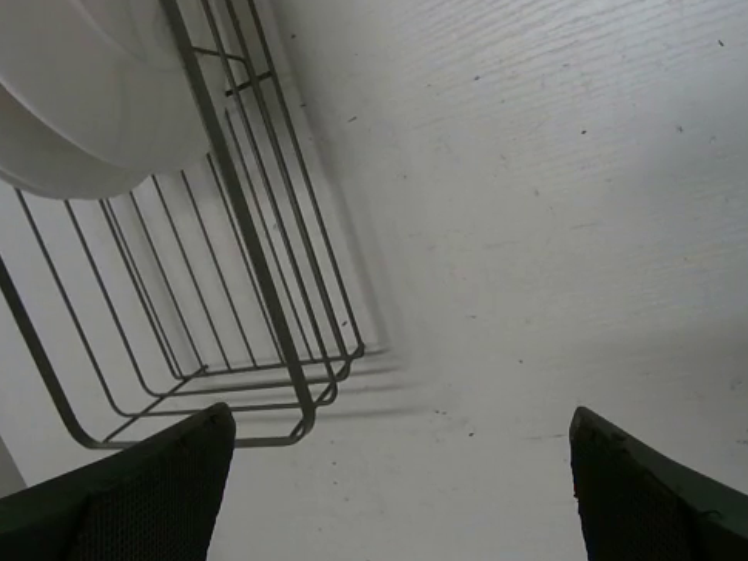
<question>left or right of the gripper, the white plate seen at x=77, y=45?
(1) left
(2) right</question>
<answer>1</answer>
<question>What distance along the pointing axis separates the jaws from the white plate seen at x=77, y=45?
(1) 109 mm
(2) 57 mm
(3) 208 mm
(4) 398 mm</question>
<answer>3</answer>
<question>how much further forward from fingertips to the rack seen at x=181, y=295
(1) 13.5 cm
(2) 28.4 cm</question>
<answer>2</answer>
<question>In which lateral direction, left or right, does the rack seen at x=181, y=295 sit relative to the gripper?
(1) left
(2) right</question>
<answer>1</answer>
